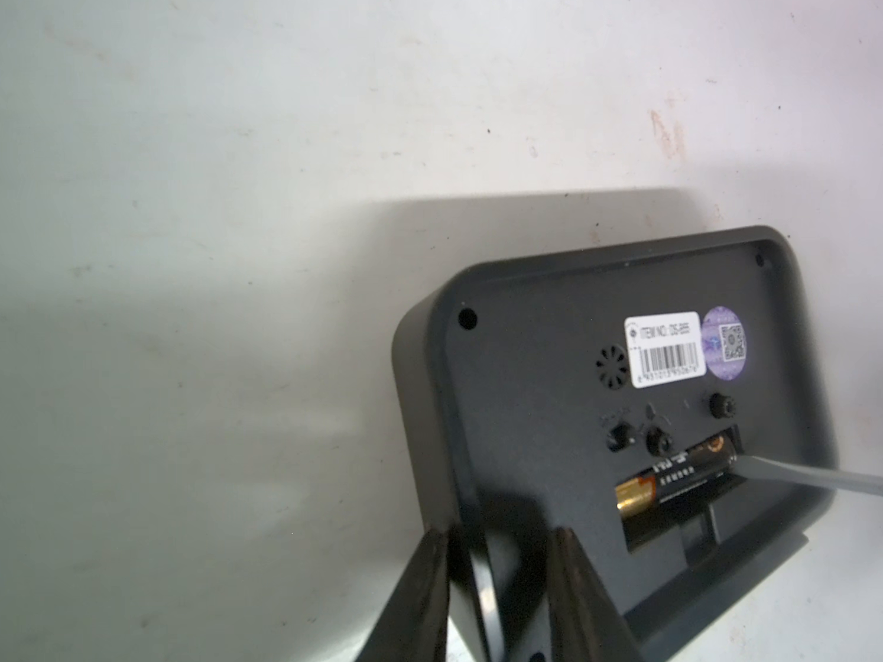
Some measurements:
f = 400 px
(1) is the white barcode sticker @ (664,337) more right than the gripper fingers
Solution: Yes
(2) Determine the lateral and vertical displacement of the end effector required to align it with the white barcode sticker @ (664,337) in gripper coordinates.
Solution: 50 millimetres right and 29 millimetres up
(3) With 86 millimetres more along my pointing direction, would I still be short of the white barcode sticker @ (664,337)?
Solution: No
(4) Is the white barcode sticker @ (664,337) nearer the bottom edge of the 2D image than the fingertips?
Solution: No
